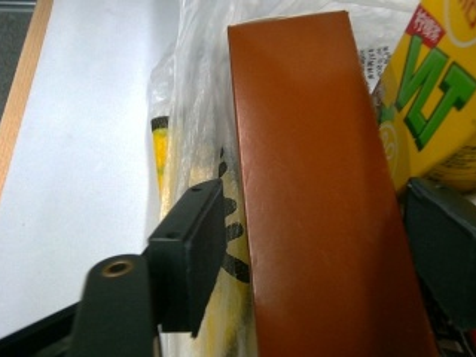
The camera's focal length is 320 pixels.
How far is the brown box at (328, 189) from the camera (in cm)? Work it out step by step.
True span: about 4.1 cm
Endpoints: (246, 197), (391, 183)
Apparent span = sqrt((391 - 246)^2 + (197 - 183)^2) = 146 px
Depth = focal length * true span / apparent span = 320 * 4.1 / 146 = 9.0 cm
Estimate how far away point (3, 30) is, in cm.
100.6
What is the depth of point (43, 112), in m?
0.167
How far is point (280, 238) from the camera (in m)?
0.084
